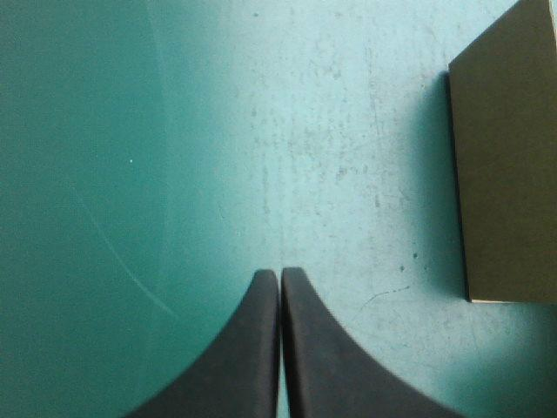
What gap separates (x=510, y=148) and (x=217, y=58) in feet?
0.65

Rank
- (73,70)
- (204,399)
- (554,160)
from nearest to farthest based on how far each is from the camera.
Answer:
(204,399), (554,160), (73,70)

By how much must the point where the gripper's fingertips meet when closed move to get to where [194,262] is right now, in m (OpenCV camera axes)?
(-0.054, 0.017, 0.157)

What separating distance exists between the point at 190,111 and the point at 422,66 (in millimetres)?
175

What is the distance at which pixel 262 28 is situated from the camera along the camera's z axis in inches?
12.38

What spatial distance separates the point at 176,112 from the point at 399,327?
20.7cm

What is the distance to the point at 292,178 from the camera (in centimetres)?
29.6

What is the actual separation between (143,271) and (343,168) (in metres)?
0.15

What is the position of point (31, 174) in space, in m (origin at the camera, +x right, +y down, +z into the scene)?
(-0.155, -0.008, 0.276)

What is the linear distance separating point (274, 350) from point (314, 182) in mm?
215

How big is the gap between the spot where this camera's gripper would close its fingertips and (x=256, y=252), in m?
0.16

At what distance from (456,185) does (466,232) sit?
0.04 metres

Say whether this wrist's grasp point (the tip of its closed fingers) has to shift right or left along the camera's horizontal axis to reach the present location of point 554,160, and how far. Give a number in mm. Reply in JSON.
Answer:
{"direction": "right", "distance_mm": 138}

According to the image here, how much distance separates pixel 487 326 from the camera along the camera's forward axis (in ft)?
0.96

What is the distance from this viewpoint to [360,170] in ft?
0.99

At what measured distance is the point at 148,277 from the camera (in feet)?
0.89

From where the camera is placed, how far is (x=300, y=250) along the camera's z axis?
287 mm

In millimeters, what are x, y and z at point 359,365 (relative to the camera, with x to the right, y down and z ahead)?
(14, 29, 72)

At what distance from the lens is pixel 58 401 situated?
254 mm

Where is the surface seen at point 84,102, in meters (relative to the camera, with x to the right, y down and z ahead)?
(-0.127, -0.057, 0.289)

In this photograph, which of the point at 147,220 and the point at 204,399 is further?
the point at 147,220

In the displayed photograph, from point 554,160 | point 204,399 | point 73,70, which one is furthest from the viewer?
point 73,70

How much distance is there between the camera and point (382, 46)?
32.3cm

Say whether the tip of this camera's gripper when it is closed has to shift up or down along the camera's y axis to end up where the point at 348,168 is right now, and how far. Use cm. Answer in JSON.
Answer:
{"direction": "up", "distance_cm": 4.5}

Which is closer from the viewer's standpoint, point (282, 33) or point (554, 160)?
point (554, 160)

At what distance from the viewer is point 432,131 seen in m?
0.31

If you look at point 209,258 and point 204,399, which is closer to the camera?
point 204,399
